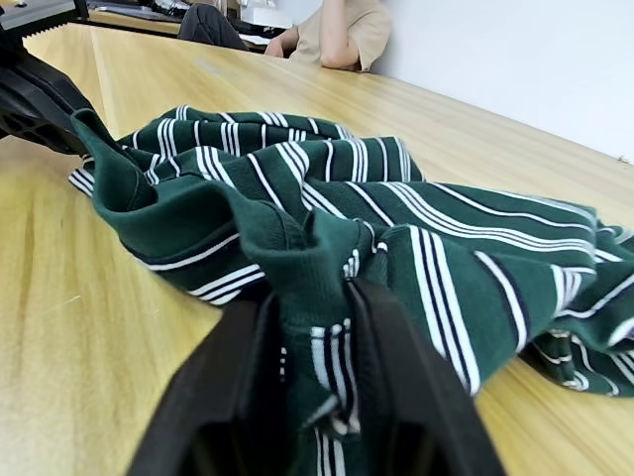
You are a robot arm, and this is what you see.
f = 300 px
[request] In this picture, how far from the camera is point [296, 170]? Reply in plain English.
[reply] The image puts point [296, 170] at a depth of 14.0 centimetres.
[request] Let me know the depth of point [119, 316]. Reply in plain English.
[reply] From the viewpoint of this photo, point [119, 316] is 10.7 centimetres away.
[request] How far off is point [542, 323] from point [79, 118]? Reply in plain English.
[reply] Going straight from point [79, 118] to point [542, 323] covers 19.8 centimetres.
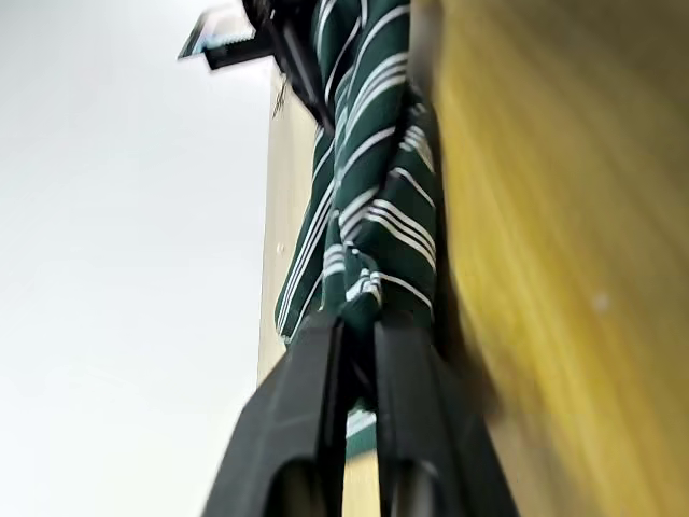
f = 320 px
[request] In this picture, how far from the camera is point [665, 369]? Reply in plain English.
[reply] The image puts point [665, 369] at a depth of 6.1 centimetres.
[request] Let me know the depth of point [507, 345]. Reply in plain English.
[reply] From the viewpoint of this photo, point [507, 345] is 9.5 centimetres away.
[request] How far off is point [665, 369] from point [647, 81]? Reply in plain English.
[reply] Going straight from point [647, 81] to point [665, 369] covers 6.1 centimetres.
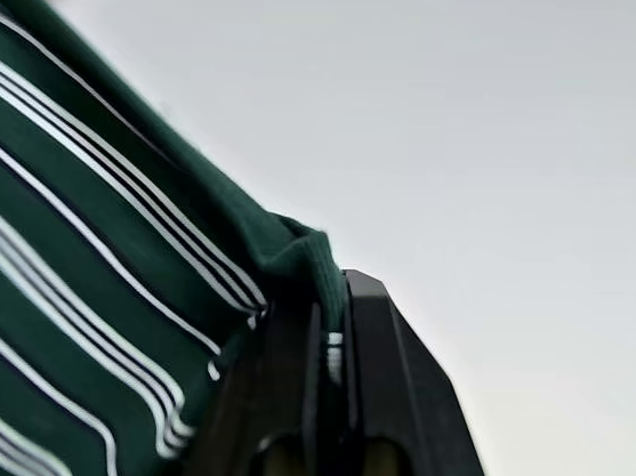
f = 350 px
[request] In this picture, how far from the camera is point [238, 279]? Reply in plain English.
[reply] The image puts point [238, 279] at a depth of 9.4 centimetres.
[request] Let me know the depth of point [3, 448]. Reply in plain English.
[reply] From the viewpoint of this photo, point [3, 448] is 10.1 centimetres away.
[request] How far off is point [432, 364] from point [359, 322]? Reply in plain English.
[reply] Going straight from point [359, 322] to point [432, 364] covers 1.5 centimetres.
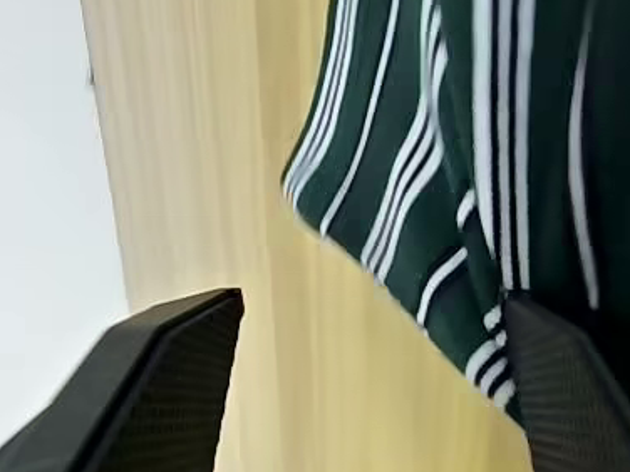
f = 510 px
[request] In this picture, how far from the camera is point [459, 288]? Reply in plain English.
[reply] The image puts point [459, 288] at a depth of 11.4 centimetres.
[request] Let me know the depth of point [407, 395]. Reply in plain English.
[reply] From the viewpoint of this photo, point [407, 395] is 14.8 centimetres away.
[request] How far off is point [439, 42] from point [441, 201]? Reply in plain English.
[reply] Going straight from point [441, 201] to point [439, 42] covers 3.4 centimetres.
